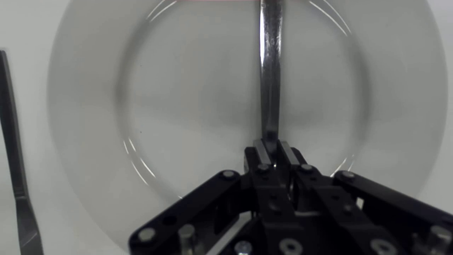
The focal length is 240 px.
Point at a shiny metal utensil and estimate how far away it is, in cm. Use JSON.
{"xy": [271, 70], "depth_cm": 16.9}
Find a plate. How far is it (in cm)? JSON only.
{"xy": [88, 88], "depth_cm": 17.7}
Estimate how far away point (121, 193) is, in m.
0.178
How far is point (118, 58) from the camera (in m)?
0.178
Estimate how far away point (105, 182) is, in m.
0.177
